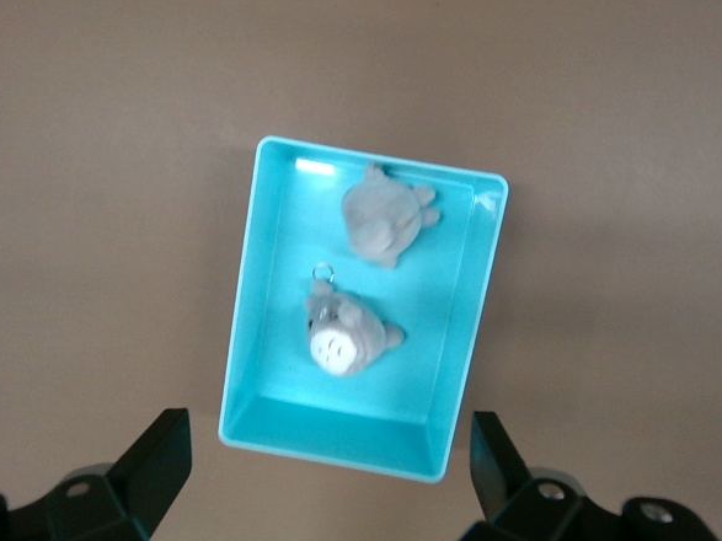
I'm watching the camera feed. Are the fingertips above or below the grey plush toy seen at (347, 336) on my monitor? Below.
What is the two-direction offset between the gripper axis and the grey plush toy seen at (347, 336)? Left: 0.4 centimetres; down: 5.0 centimetres.
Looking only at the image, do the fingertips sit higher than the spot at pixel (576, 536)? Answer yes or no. Yes.
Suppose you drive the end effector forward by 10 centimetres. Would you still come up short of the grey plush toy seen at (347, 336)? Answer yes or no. Yes.
